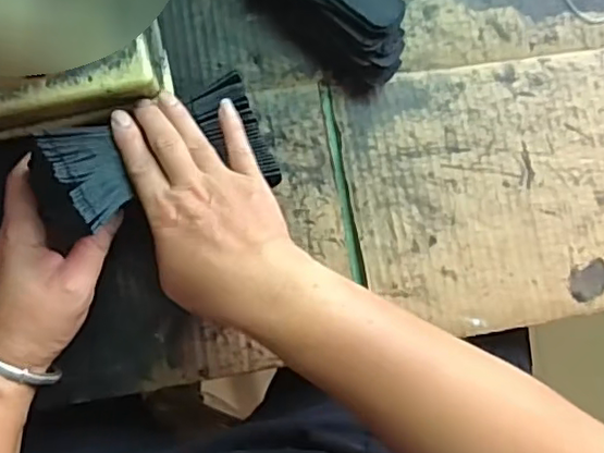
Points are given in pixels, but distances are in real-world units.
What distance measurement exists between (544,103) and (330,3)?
0.19 m

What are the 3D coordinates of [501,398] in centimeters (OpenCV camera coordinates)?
(9.8, 8.3, 34.1)

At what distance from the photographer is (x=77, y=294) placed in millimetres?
381

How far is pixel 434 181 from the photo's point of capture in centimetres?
47.8

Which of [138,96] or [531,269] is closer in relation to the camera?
[138,96]

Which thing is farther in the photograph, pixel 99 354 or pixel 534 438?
pixel 99 354

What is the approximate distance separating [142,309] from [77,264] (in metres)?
0.08

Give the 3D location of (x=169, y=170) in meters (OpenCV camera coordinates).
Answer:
(-0.083, -0.036, 0.389)

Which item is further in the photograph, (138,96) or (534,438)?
(138,96)

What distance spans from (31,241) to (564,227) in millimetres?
375

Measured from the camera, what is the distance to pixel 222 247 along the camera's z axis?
1.201 feet

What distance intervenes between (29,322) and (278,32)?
0.27 meters

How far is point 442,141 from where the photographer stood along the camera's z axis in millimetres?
482

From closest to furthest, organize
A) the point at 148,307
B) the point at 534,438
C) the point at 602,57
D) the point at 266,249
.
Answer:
the point at 534,438 < the point at 266,249 < the point at 148,307 < the point at 602,57

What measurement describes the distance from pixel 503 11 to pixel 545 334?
0.99 m

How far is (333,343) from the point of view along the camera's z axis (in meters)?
0.35

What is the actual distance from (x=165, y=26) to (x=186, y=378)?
25.2cm

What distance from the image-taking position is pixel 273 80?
1.528ft

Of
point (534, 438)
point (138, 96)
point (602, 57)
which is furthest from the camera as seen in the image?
point (602, 57)

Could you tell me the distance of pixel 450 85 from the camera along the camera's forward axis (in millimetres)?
484

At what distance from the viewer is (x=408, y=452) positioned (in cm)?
35.0

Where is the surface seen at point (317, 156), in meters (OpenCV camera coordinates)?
(0.010, -0.054, 0.469)

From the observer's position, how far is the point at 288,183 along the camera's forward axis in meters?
0.47
